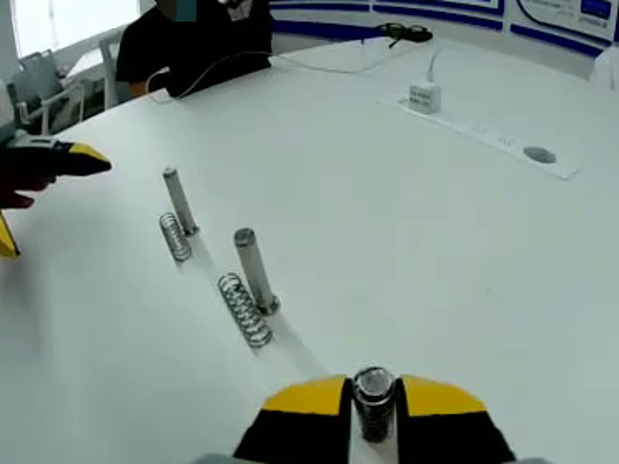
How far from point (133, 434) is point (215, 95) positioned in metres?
0.55

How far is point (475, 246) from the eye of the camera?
22.9 cm

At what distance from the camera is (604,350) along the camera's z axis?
0.470ft

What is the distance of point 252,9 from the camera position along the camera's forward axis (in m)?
1.96

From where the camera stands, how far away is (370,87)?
20.69 inches

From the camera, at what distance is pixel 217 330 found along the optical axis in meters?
0.20

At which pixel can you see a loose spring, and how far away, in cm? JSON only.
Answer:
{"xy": [238, 310], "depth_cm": 20.5}

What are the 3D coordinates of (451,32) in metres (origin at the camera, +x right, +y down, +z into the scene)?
(0.934, -1.392, 1.989)

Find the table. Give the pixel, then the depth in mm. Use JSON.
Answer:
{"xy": [586, 303], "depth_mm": 172}

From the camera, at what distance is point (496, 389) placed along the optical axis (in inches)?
5.79

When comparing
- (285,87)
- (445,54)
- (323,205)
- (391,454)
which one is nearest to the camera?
(391,454)

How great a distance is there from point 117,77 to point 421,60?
867 mm

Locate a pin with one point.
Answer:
(373,381)

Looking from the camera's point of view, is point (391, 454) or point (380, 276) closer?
point (391, 454)

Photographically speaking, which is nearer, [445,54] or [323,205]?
[323,205]

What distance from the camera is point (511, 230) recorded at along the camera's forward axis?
23.6 cm

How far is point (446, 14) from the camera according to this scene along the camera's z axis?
1937 mm

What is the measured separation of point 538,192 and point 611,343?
0.17 m

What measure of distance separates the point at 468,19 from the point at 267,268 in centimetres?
237.6

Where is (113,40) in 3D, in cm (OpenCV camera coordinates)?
(-81.3, -71.5, 107.2)
